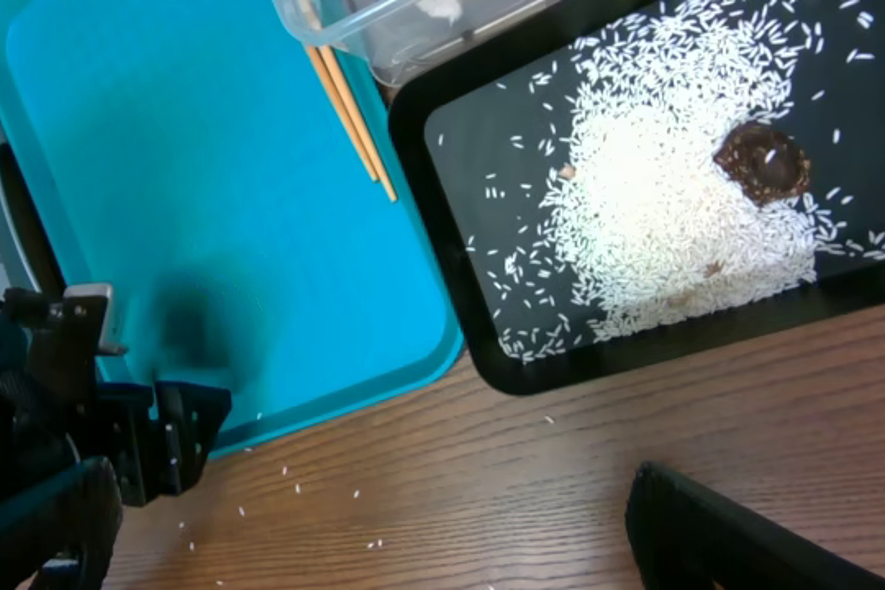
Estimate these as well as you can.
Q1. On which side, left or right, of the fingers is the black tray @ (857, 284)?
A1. right

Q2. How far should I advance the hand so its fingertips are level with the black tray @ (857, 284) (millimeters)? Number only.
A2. 165

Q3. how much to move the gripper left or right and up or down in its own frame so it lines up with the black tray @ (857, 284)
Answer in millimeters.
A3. right: 237 / down: 32

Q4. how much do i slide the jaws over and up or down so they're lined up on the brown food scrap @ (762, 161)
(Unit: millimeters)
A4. right: 189 / up: 23

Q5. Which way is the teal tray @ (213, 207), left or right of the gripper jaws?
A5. left

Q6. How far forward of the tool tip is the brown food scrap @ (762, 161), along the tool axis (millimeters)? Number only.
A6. 189

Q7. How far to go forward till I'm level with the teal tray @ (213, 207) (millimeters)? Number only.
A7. 312

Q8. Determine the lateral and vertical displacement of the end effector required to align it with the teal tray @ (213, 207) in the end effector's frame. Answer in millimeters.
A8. left: 118 / down: 35

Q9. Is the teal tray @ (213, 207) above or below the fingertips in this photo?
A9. above

